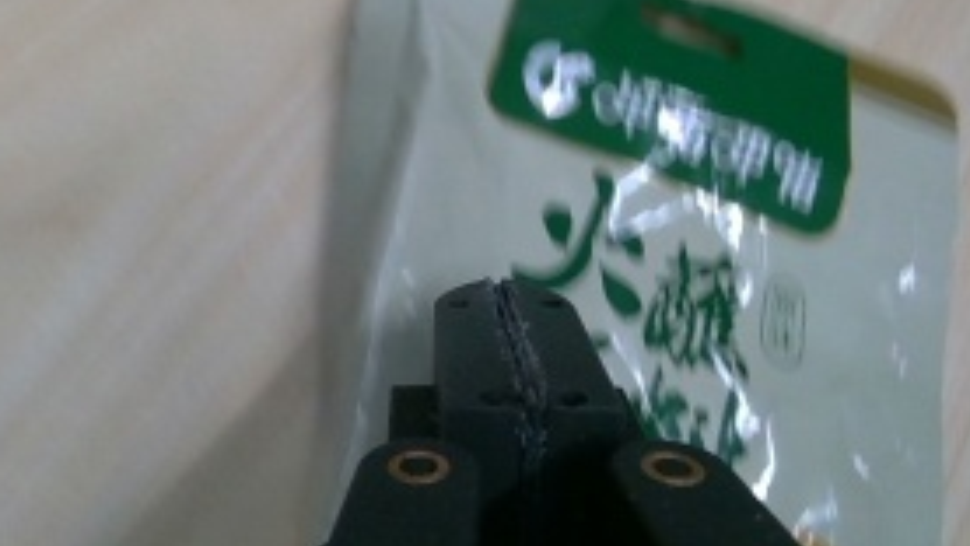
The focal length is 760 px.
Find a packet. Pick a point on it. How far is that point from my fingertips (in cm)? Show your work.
Where the fingertips would meet: pixel (495, 348), depth: about 11.4 cm
Packet: pixel (618, 148), depth: about 15.2 cm
Forward = object depth - fingertip depth = 15.2 - 11.4 = 3.8 cm
Right of the fingertips: about 2.8 cm
Down from the fingertips: about -3.7 cm
Distance = sqrt(forward^2 + right^2 + down^2) = sqrt(3.8^2 + 2.8^2 + (-3.7)^2) = 6.0 cm
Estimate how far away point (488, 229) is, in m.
0.14
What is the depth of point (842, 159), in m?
0.16
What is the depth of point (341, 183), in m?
0.15
